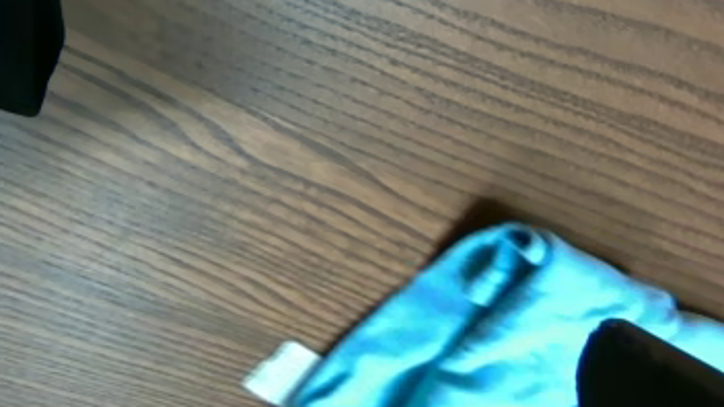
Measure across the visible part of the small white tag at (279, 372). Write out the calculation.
Physical size ≈ 2.6 cm
Opposite edges: (259, 397), (302, 346)
Apparent size = √((302 − 259)² + (397 − 346)²) = 67 px
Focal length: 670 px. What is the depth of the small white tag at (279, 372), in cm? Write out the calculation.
Depth = focal length × physical size / apparent size = 670 × 2.6 / 67 = 26.0 cm
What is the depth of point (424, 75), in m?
0.212
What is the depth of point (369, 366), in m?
0.250
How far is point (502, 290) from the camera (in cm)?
23.5
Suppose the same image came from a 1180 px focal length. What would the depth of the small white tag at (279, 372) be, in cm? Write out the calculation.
Depth = focal length × physical size / apparent size = 1180 × 2.6 / 67 = 45.8 cm
